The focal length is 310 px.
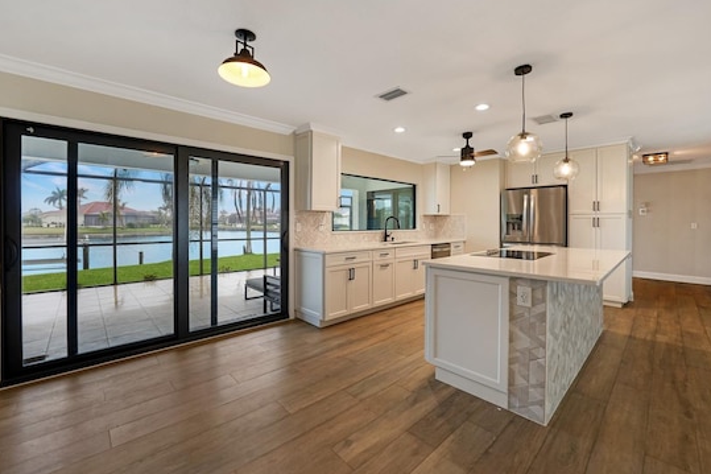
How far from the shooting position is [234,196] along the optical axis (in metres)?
3.57

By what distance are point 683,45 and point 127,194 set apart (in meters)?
4.57

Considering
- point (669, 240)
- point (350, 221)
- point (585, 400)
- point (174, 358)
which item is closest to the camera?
point (585, 400)

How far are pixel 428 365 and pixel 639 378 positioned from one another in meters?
1.66

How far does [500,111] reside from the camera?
325cm

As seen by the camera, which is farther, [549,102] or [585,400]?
[549,102]

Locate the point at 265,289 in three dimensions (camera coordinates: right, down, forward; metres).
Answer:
(-1.15, 0.67, 4.00)

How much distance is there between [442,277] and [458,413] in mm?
919

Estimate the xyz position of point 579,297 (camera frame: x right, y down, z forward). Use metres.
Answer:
(1.88, 0.50, 2.58)

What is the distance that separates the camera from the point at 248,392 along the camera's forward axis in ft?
7.68

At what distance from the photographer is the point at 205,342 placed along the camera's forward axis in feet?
10.8

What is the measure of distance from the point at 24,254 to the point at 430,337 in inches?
130

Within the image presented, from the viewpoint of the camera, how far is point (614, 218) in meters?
4.51

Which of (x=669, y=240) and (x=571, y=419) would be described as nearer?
(x=571, y=419)

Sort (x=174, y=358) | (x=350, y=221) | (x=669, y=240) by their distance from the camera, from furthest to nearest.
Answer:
(x=669, y=240), (x=350, y=221), (x=174, y=358)

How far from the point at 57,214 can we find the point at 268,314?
225 centimetres

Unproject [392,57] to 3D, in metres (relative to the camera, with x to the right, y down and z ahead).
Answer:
(0.27, -1.32, 2.21)

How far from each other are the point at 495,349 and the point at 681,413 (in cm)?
124

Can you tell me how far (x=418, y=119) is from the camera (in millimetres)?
3576

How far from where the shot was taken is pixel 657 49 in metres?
2.07

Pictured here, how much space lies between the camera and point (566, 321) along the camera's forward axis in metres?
2.25

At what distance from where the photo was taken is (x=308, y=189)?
3.88 m

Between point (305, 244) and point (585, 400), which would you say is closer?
point (585, 400)
